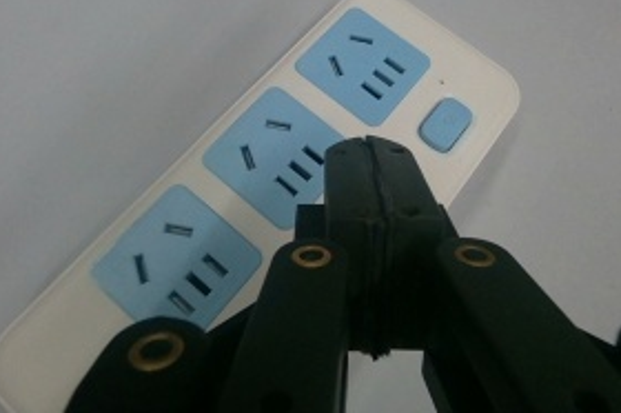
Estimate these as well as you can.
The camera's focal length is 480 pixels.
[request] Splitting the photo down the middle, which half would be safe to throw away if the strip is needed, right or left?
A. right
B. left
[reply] A. right
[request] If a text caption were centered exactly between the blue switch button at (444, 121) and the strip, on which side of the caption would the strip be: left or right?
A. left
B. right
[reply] A. left
